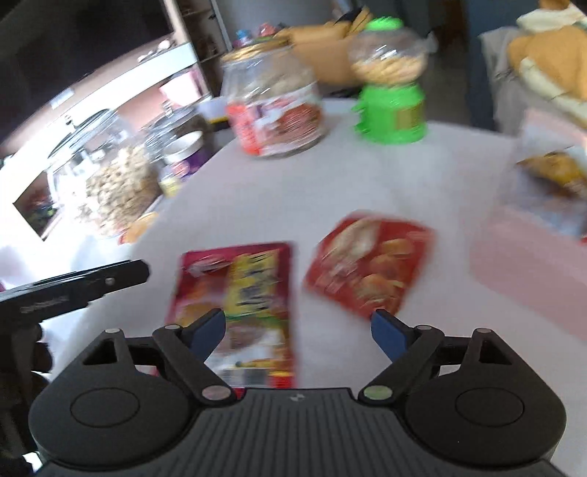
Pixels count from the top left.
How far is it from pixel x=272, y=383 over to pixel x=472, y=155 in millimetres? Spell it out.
two hundred ninety-seven millimetres

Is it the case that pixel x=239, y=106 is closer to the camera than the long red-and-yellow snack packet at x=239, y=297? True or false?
false

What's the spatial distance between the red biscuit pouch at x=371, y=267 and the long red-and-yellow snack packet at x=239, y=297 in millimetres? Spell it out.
ninety-eight millimetres

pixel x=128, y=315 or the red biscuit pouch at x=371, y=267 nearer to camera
the red biscuit pouch at x=371, y=267

